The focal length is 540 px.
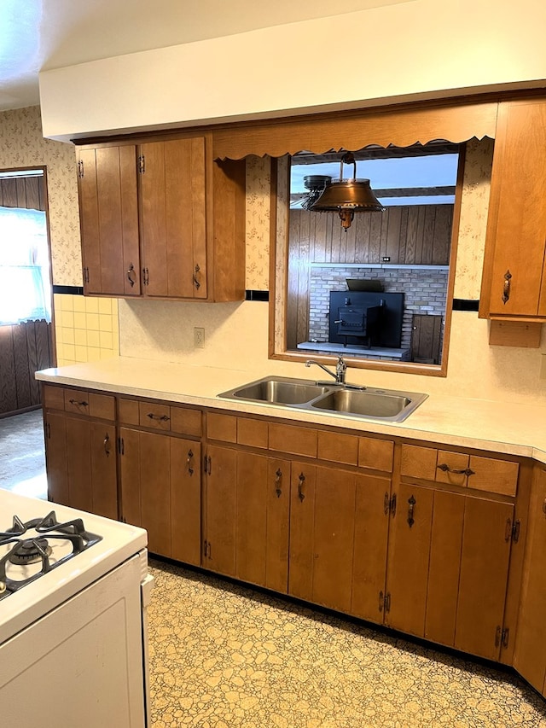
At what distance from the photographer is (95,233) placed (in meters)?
3.13

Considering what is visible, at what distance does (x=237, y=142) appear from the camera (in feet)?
8.70

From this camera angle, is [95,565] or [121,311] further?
[121,311]

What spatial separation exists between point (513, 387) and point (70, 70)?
9.17ft

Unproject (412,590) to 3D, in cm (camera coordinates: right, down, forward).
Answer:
(57, 92, 219)

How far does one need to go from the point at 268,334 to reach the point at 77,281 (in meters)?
1.48

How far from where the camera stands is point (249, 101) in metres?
2.45

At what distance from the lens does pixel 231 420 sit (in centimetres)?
249

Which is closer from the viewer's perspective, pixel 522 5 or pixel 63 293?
pixel 522 5

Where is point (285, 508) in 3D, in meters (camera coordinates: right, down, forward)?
(0.06, 0.65, 2.42)

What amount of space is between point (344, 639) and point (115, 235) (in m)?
2.37

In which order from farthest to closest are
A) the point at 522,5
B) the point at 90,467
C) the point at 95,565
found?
1. the point at 90,467
2. the point at 522,5
3. the point at 95,565

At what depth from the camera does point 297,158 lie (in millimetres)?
3969

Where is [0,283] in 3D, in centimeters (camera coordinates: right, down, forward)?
(-266, -78, 526)

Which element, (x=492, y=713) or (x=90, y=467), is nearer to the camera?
(x=492, y=713)

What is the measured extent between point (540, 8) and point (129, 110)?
1.89m

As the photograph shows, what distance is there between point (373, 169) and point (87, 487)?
421 cm

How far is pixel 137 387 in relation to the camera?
8.92 ft

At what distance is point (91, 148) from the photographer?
10.0 ft

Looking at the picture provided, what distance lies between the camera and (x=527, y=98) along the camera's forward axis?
2049mm

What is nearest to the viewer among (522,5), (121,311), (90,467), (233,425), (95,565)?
(95,565)

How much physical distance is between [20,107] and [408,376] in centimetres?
316

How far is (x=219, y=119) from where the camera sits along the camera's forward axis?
260 cm
